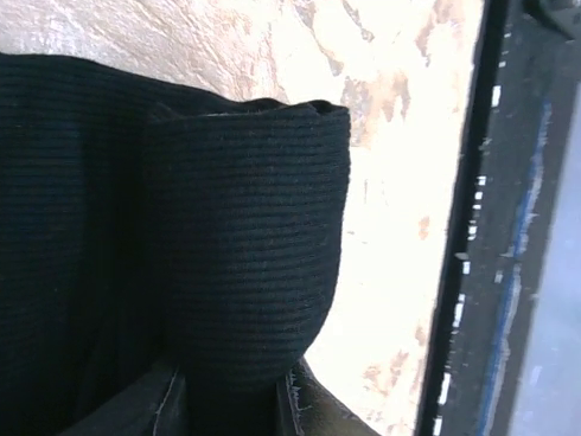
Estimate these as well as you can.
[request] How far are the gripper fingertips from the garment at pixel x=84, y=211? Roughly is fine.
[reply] Looks like 6cm.
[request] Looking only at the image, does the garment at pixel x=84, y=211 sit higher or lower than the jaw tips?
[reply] In the image, the garment at pixel x=84, y=211 appears higher than the jaw tips.
